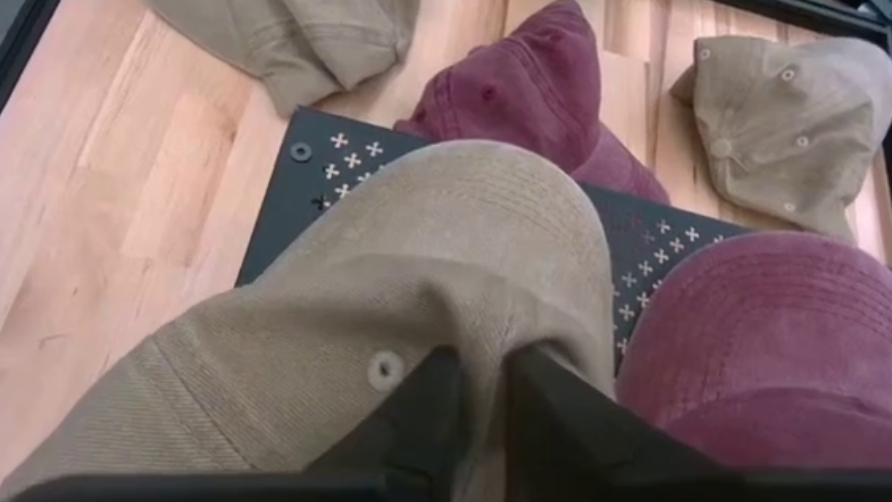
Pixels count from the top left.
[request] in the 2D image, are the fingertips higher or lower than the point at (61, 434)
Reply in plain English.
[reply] In the 2D image, the fingertips appear higher than the point at (61, 434).
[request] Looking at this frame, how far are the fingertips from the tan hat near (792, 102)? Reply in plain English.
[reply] About 42.7 centimeters.
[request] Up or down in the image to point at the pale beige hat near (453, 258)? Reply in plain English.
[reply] Move up in the image.
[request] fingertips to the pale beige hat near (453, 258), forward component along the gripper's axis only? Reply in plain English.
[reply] 1.1 centimeters in the pointing direction.
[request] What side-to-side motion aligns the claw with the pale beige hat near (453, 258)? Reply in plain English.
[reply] Just about 0.7 centimeters to the left.
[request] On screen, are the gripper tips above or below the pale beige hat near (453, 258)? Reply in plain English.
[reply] In the photo, the gripper tips are below the pale beige hat near (453, 258).
